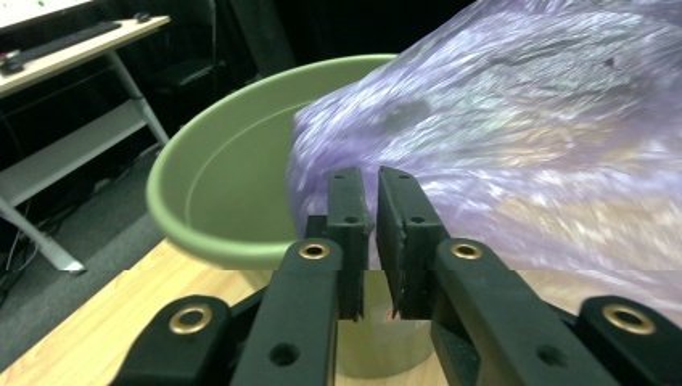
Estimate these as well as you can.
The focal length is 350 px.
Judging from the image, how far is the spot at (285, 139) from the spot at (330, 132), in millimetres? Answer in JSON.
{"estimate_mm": 157}

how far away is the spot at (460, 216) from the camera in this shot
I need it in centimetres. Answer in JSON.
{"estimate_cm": 12.3}

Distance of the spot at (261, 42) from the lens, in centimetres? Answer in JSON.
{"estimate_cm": 140.2}

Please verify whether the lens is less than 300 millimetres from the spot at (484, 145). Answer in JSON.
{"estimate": true}

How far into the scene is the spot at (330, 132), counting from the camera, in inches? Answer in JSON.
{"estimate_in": 6.7}

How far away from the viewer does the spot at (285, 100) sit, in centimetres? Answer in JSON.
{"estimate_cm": 31.0}

